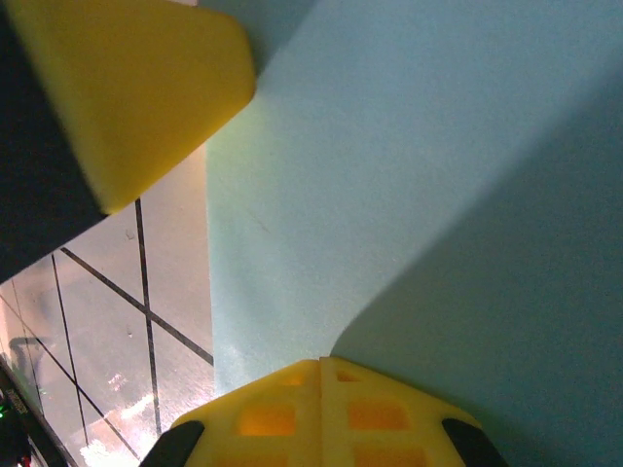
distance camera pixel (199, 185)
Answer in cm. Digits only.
10.8
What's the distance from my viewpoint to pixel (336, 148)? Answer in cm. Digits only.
7.6
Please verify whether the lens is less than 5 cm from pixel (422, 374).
no
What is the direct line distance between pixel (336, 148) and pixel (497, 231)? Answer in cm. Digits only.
3.3
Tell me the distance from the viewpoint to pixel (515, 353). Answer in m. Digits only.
0.063
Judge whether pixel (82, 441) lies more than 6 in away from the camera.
yes
